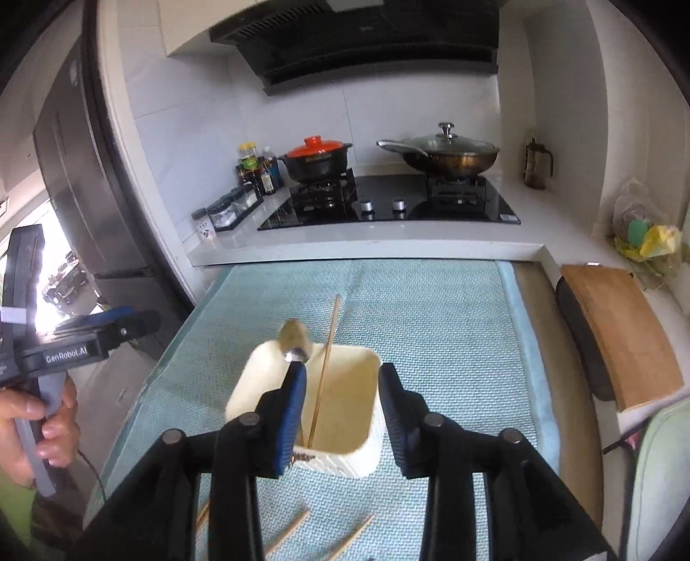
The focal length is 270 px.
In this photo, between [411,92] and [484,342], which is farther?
[411,92]

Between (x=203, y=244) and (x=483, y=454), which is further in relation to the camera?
(x=203, y=244)

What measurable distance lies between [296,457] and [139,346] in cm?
203.6

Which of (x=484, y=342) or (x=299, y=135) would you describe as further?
(x=299, y=135)

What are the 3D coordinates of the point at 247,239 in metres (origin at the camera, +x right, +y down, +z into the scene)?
(-0.279, -0.175, 0.742)

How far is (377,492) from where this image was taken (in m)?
0.267

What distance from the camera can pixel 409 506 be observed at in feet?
0.800

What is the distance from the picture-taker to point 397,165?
0.976m

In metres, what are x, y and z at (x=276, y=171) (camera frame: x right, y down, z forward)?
(-0.287, -0.564, 1.054)

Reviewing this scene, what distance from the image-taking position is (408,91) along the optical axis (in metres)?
0.760

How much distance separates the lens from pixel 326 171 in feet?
2.526

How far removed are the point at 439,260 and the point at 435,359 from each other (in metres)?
0.266

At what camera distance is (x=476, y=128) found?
0.786m

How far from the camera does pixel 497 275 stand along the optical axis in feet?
1.668

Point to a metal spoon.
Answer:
(296,339)

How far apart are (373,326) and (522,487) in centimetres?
43.4

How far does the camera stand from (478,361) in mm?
381

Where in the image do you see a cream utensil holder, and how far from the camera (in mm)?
(345, 401), 350 mm

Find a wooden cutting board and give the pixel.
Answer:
[621,332]

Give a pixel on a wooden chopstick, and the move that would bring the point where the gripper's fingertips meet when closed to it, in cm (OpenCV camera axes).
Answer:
[325, 363], offset (-2.0, 4.3, 19.1)

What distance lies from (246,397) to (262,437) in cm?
23.0
